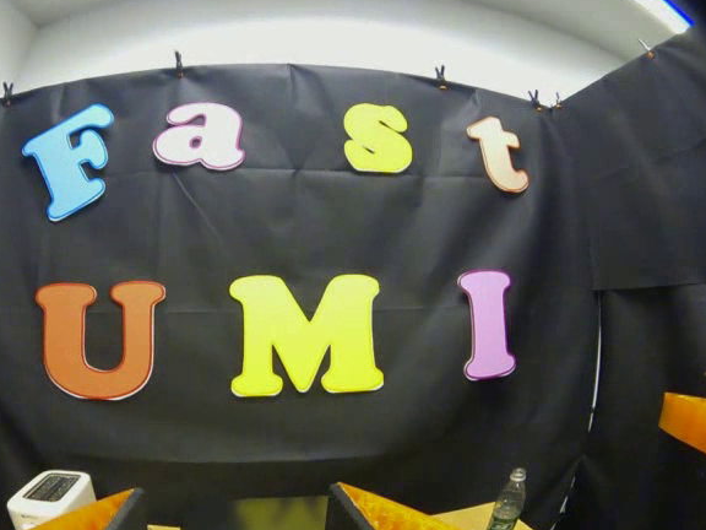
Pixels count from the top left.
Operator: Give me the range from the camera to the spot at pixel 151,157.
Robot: roughly 32.1 in
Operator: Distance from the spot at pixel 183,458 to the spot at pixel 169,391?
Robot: roughly 6.7 in
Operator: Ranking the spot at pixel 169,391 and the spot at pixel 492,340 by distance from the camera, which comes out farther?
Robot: the spot at pixel 492,340
